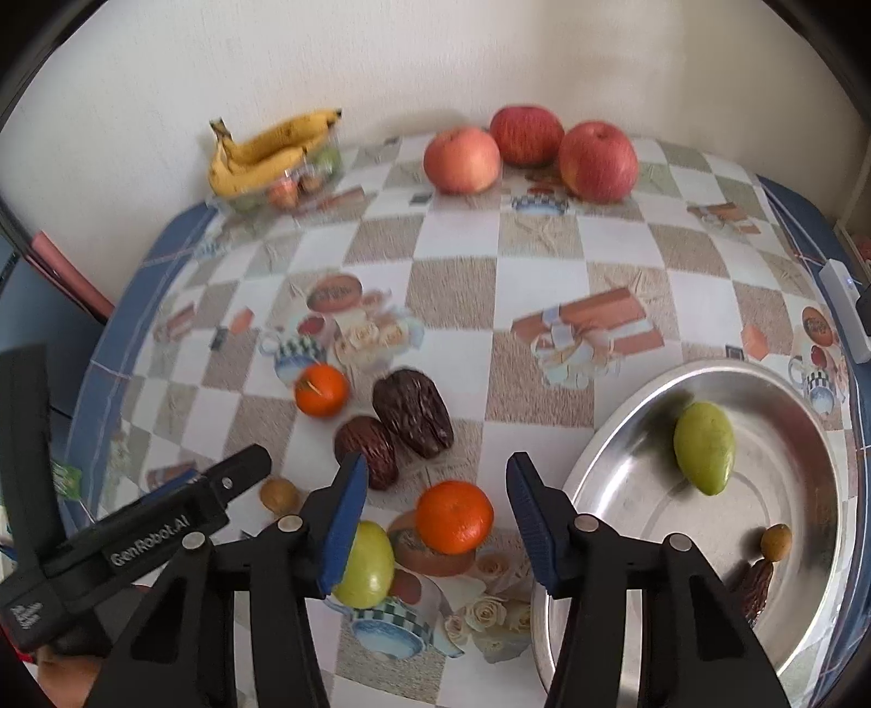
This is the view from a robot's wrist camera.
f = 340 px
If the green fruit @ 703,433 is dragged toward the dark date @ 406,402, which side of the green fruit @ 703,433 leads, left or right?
left
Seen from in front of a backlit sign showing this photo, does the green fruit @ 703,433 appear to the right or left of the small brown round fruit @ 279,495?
right
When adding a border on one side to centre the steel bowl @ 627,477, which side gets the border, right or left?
right
